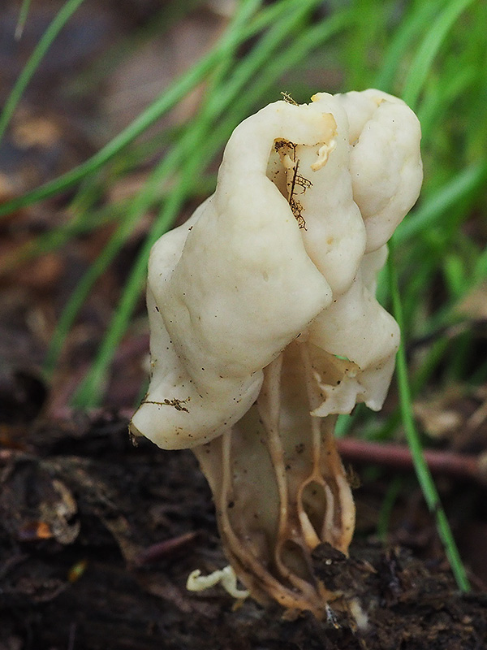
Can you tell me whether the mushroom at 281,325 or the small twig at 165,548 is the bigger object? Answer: The mushroom.
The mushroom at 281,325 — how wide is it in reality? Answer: 3.6 centimeters.
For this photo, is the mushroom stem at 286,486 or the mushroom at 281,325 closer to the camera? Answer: The mushroom.
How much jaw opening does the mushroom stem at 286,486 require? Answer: 2.2 centimeters.
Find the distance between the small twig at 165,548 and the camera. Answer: 19.8 centimeters.
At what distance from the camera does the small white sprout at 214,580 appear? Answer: 18.7 centimeters.
